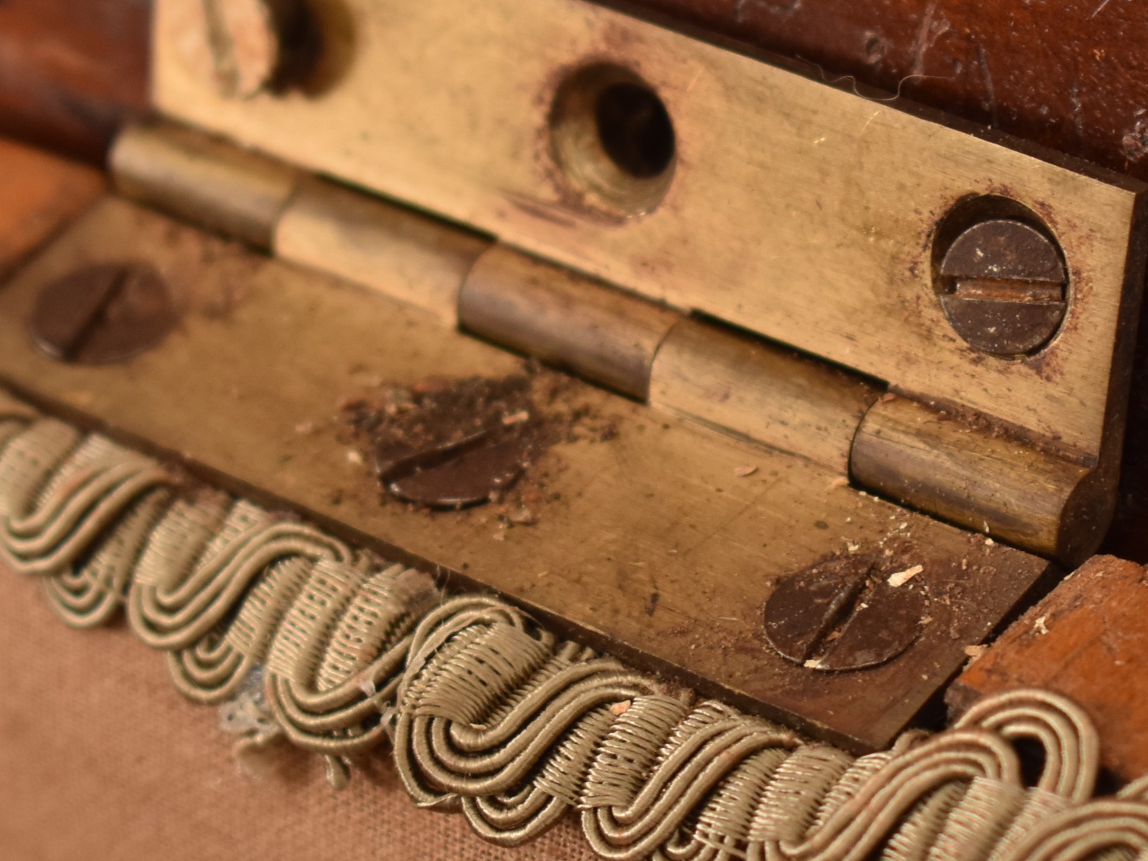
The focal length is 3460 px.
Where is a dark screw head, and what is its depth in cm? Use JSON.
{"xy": [453, 442], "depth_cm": 16.7}
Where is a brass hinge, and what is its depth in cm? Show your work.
Position in the image: (651, 286)
Endpoints: (115, 150), (1111, 491)
Apparent span = √((1111 − 115)² + (491 − 150)²) = 1053 px
Physical span ≈ 5.0 cm
Distance from the camera = focal length × physical span / apparent span = 3460 × 5.0 / 1053 = 16.4 cm
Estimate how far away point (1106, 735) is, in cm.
14.8
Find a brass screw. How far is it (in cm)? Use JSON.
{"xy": [255, 22], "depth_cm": 17.2}
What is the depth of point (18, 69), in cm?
19.5
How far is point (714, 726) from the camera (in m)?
0.153
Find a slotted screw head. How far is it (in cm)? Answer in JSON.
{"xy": [845, 612], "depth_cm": 15.6}
